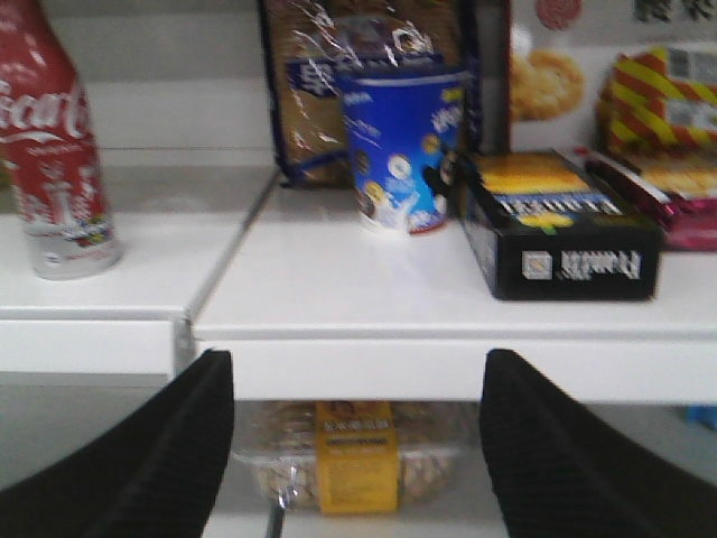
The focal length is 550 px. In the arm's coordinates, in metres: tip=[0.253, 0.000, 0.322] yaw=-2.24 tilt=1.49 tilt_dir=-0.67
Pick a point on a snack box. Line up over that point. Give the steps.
Snack box: pixel (551, 234)
Going straight down, the gripper lands: below the picture
Offset right in the picture ~ 0.100 m
Offset up in the picture ~ 0.165 m
Picture right, in the arm's axes = (cos(yaw), sin(yaw)) = (cos(-2.24), sin(-2.24)) = (-0.620, -0.784)
Picture up, in the arm's axes = (-sin(yaw), cos(yaw)) = (0.784, -0.620)
Move = offset right * picture right + offset up * picture up = 0.100 * (-0.620, -0.784) + 0.165 * (0.784, -0.620) = (0.067, -0.181) m
Target = tip + move = (0.253, 0.000) + (0.067, -0.181) = (0.320, -0.181) m
Distance to move = sqrt(0.067**2 + (-0.181)**2) = 0.193 m
Lined up before the move (within 0.02 m)? 0.193 >= 0.02, so no
